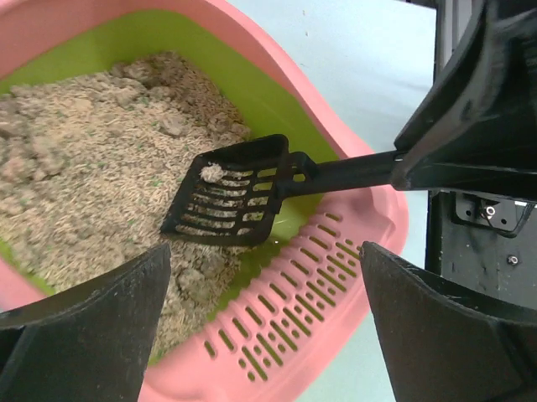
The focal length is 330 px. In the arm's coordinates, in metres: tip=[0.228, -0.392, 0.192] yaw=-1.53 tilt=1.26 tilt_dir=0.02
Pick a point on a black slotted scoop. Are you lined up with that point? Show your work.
Black slotted scoop: at (230, 211)
Going straight down, the gripper lands at: (260, 278)
Gap right in the picture ≈ -0.025 m
Gap up in the picture ≈ 0.056 m
Picture right, in the arm's axes = (cos(yaw), sin(yaw)) = (cos(-1.53), sin(-1.53)) = (0.041, -0.999)
Picture up, in the arm's axes = (-sin(yaw), cos(yaw)) = (0.999, 0.041)
Move = gap right × picture right + gap up × picture up = -0.025 × (0.041, -0.999) + 0.056 × (0.999, 0.041) = (0.055, 0.027) m
Goal = tip + move = (0.228, -0.392) + (0.055, 0.027) = (0.283, -0.365) m
Distance to move = √(0.055² + 0.027²) = 0.061 m
Lined up (within 0.02 m)? 0.061 ≥ 0.02, so no
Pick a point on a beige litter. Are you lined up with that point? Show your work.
Beige litter: at (99, 146)
Going straight down, the gripper lands at: (260, 278)
Gap right in the picture ≈ -0.151 m
Gap up in the picture ≈ 0.124 m
Picture right, in the arm's axes = (cos(yaw), sin(yaw)) = (cos(-1.53), sin(-1.53)) = (0.041, -0.999)
Picture up, in the arm's axes = (-sin(yaw), cos(yaw)) = (0.999, 0.041)
Move = gap right × picture right + gap up × picture up = -0.151 × (0.041, -0.999) + 0.124 × (0.999, 0.041) = (0.118, 0.156) m
Goal = tip + move = (0.228, -0.392) + (0.118, 0.156) = (0.346, -0.236) m
Distance to move = √(0.118² + 0.156²) = 0.196 m
Lined up (within 0.02 m)? 0.196 ≥ 0.02, so no
